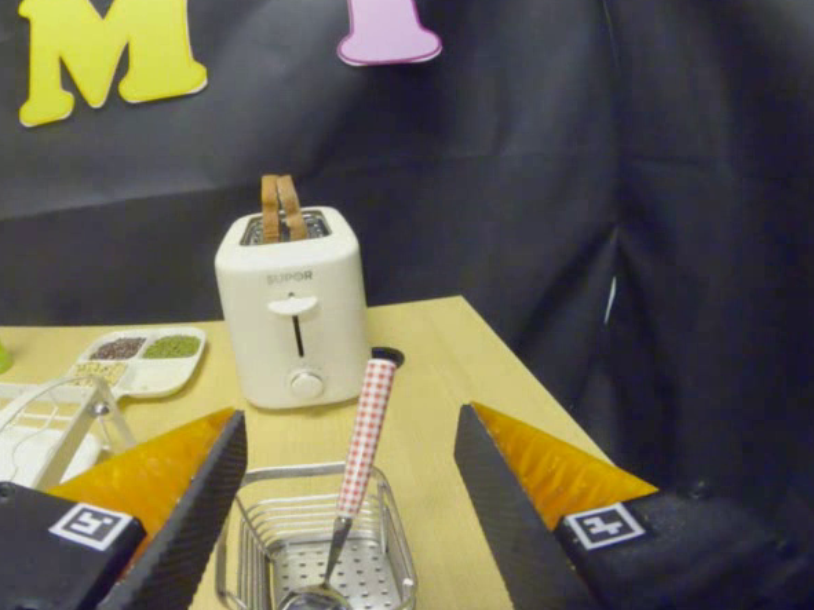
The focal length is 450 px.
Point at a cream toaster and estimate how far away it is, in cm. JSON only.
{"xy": [294, 278], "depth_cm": 33.8}
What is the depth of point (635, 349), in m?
0.704
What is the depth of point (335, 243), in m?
0.351
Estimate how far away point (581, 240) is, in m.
0.759
